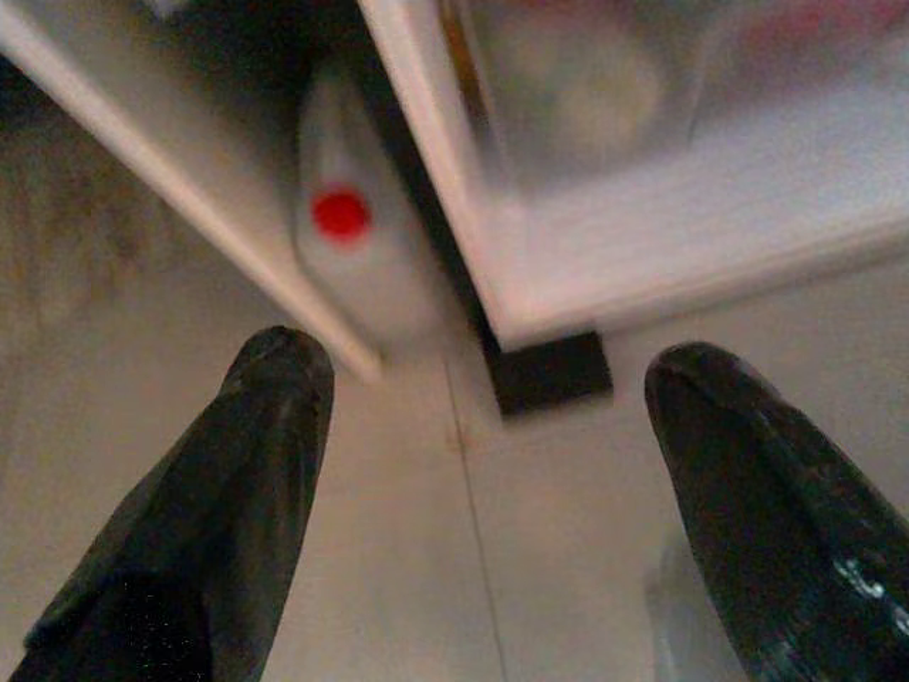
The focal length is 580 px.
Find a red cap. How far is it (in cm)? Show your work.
Pixel: (343, 219)
Opposite edges: (328, 189), (354, 241)
Size in pixels = sqrt((354 - 328)^2 + (241 - 189)^2) = 58 px
Actual size: about 4.1 cm
Distance from the camera = focal length * actual size / size in pixels = 580 * 4.1 / 58 = 41.0 cm
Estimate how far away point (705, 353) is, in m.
0.090
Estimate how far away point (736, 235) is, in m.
0.498
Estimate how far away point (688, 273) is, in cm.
49.7
